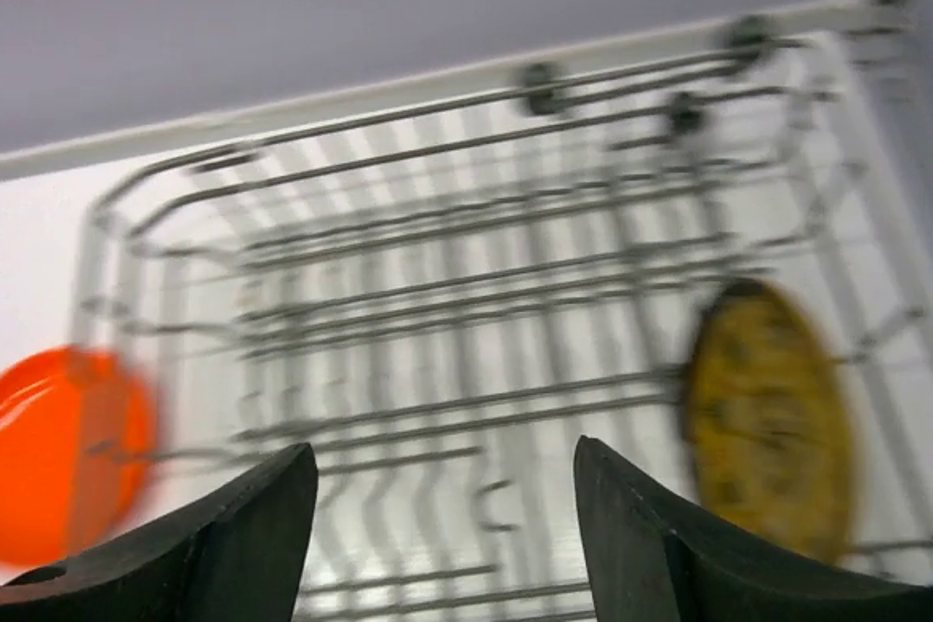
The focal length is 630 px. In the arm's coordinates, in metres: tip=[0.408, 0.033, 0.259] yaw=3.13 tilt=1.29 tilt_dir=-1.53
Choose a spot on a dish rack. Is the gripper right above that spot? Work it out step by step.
Dish rack: pixel (440, 288)
Spot straight below the gripper: (528, 567)
Offset right in the picture ≈ -0.050 m
Offset up in the picture ≈ 0.180 m
Picture right, in the arm's axes = (cos(yaw), sin(yaw)) = (cos(3.13), sin(3.13)) = (-1.000, 0.012)
Picture up, in the arm's axes = (-sin(yaw), cos(yaw)) = (-0.012, -1.000)
Move = offset right × picture right + offset up × picture up = -0.050 × (-1.000, 0.012) + 0.180 × (-0.012, -1.000) = (0.048, -0.181) m
Target = tip + move = (0.408, 0.033) + (0.048, -0.181) = (0.456, -0.148) m
Distance to move = √(0.048² + (-0.181)²) = 0.187 m
Lined up (within 0.02 m)? 0.187 ≥ 0.02, so no
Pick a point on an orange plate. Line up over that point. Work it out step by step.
Orange plate: pixel (21, 464)
Spot straight below the gripper: (528, 567)
Offset right in the picture ≈ -0.341 m
Offset up in the picture ≈ 0.073 m
Picture right, in the arm's axes = (cos(yaw), sin(yaw)) = (cos(3.13), sin(3.13)) = (-1.000, 0.012)
Picture up, in the arm's axes = (-sin(yaw), cos(yaw)) = (-0.012, -1.000)
Move = offset right × picture right + offset up × picture up = -0.341 × (-1.000, 0.012) + 0.073 × (-0.012, -1.000) = (0.340, -0.077) m
Target = tip + move = (0.408, 0.033) + (0.340, -0.077) = (0.748, -0.044) m
Distance to move = √(0.340² + (-0.077)²) = 0.349 m
Lined up before the move (within 0.02 m)? 0.349 ≥ 0.02, so no
